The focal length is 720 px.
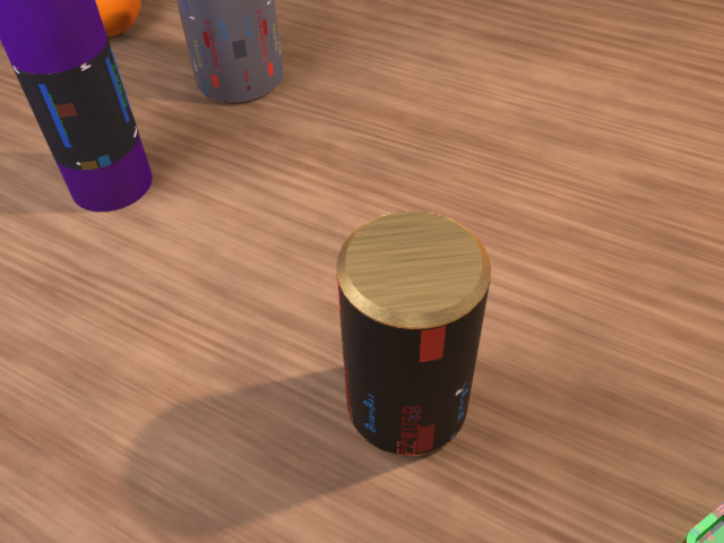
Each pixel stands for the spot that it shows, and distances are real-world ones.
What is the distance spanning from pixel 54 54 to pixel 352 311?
0.816ft

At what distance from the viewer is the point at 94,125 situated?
0.452m

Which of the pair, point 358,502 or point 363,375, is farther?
point 358,502

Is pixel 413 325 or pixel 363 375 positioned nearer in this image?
pixel 413 325

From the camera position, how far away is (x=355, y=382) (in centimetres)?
34.7

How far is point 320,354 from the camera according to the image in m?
0.424

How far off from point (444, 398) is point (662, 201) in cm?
25.3

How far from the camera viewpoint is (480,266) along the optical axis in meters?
0.305

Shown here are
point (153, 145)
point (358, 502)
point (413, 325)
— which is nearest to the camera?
point (413, 325)

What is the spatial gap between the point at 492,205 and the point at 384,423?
204mm

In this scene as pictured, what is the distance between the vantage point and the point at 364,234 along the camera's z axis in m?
0.318

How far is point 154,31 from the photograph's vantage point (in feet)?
2.160

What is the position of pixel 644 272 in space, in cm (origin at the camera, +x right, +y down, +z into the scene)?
(17.6, 0.0, 45.9)

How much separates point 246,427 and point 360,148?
0.240 metres

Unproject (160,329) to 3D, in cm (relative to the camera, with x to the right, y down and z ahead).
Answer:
(-12.4, 3.6, 43.8)

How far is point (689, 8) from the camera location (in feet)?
2.144

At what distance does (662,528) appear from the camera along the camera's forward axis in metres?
0.354

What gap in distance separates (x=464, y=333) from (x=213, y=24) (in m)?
0.338

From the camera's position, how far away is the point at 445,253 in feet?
1.016

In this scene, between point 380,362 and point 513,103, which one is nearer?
point 380,362

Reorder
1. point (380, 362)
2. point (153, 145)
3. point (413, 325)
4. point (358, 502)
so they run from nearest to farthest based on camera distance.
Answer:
point (413, 325) < point (380, 362) < point (358, 502) < point (153, 145)

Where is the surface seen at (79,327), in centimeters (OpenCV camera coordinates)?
(-17.5, 3.5, 44.0)

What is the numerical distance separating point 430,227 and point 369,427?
0.113 meters
